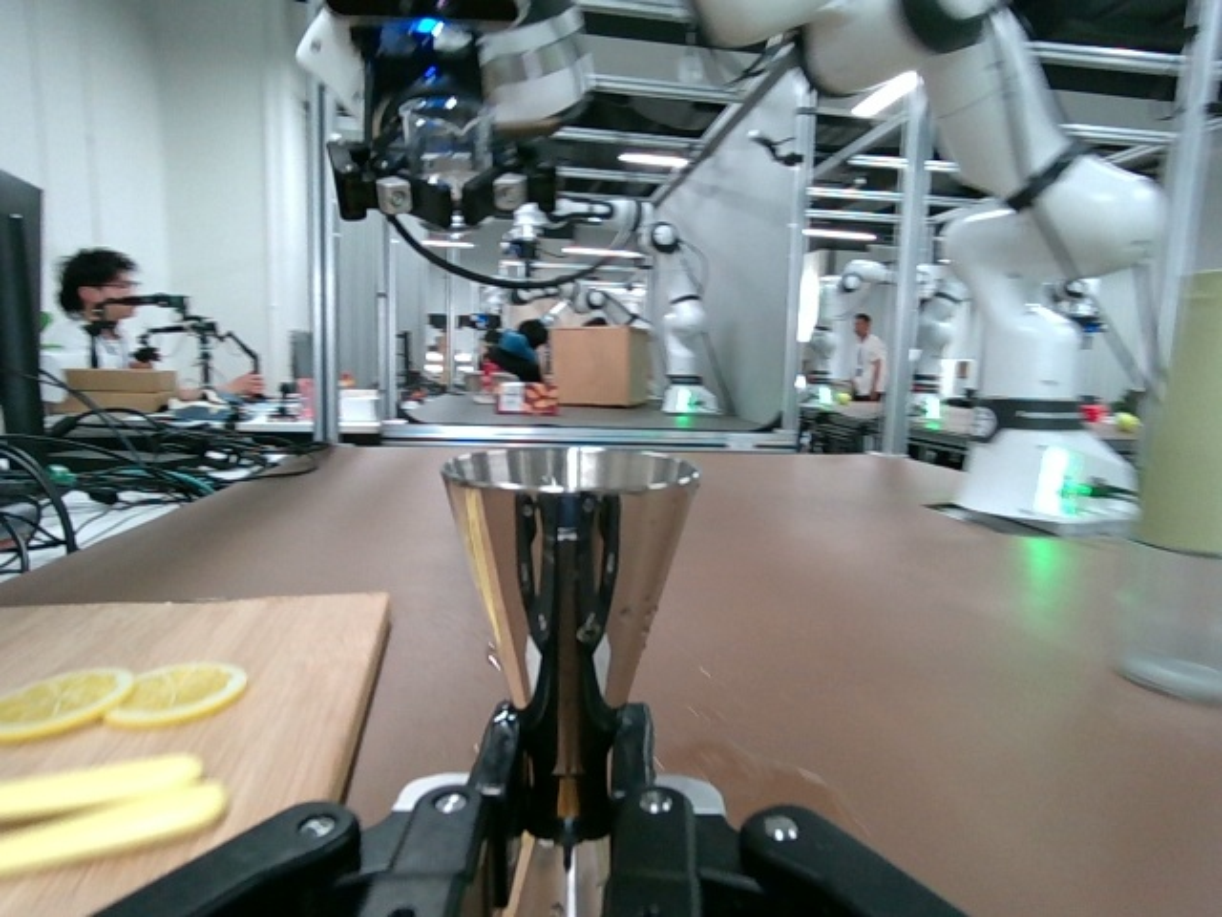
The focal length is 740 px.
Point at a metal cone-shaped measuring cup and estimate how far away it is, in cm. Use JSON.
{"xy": [569, 530], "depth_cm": 12.2}
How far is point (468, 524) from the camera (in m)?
0.130
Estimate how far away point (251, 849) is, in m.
0.105
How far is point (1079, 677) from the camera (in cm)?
43.7
